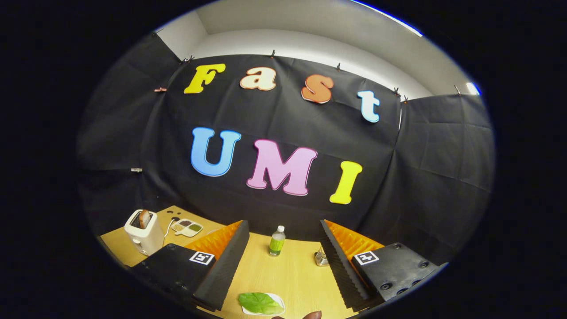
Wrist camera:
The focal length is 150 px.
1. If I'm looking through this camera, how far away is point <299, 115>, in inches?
31.6 inches.
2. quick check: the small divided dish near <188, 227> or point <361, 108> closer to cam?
The small divided dish near <188, 227>.
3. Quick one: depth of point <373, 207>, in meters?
0.862 meters.
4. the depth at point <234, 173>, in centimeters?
80.4 centimeters.
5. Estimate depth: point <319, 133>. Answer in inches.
31.9 inches.
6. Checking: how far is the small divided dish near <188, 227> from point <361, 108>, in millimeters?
1364 millimeters.
